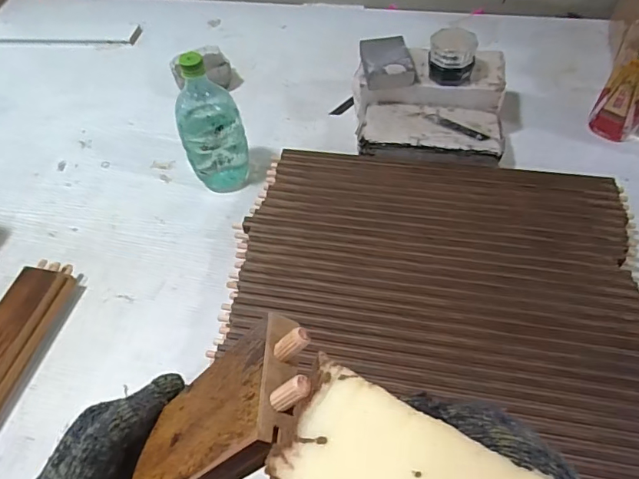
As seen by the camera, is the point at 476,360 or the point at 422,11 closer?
the point at 476,360

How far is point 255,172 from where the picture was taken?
769 millimetres

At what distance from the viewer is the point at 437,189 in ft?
2.167

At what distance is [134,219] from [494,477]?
2.223 feet

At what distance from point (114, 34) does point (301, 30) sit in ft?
1.364

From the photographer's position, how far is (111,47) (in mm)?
1035

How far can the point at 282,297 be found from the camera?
0.559 meters

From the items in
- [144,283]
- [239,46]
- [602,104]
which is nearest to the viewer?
[144,283]

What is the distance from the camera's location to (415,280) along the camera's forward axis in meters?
0.570

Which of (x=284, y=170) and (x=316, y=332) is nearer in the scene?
(x=316, y=332)

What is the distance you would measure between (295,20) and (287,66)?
17.5cm

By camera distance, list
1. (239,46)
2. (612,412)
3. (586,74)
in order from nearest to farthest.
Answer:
(612,412)
(586,74)
(239,46)

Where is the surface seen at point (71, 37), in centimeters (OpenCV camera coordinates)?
(-55.5, -45.2, 107.6)

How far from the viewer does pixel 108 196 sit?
0.763 meters

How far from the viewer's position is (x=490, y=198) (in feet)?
2.100

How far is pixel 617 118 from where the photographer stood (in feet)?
2.424

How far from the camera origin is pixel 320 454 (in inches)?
6.16

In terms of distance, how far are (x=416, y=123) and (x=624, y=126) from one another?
0.324 meters

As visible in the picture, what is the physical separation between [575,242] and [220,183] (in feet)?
1.641

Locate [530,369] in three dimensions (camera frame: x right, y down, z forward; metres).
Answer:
(0.219, 0.135, 0.500)

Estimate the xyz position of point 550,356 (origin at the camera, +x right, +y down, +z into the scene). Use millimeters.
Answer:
(242, 123, 504)

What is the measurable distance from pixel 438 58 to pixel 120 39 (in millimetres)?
713

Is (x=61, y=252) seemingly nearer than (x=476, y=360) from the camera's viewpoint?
No
